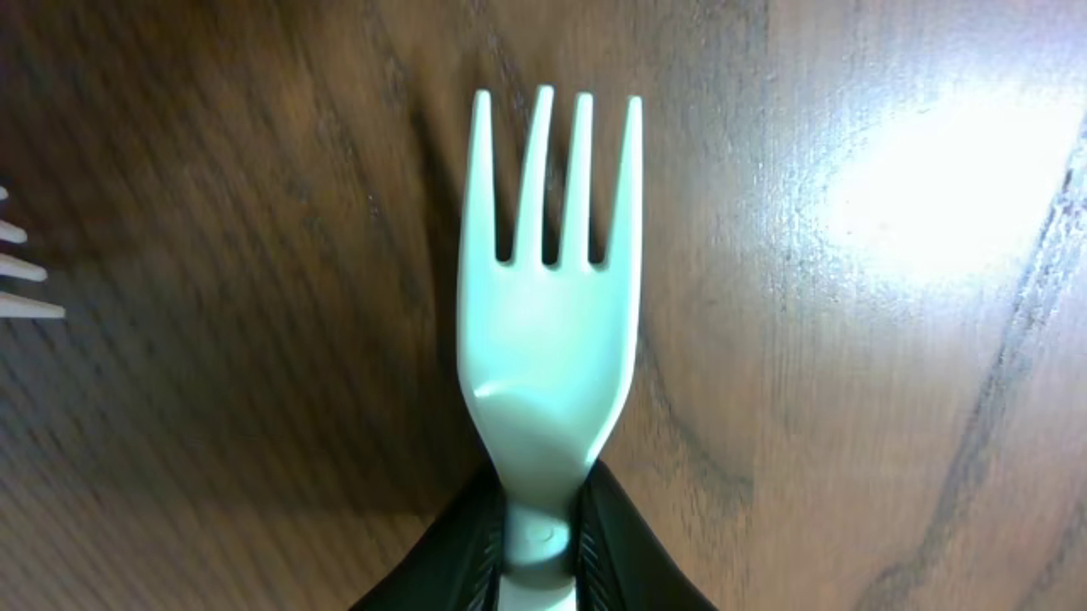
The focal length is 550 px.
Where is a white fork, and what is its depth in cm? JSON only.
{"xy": [546, 316], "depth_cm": 7.5}
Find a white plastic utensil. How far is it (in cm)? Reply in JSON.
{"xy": [39, 311], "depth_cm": 8.2}
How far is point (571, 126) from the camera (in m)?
0.069
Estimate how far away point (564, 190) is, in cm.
7.3
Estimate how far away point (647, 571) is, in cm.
6.3
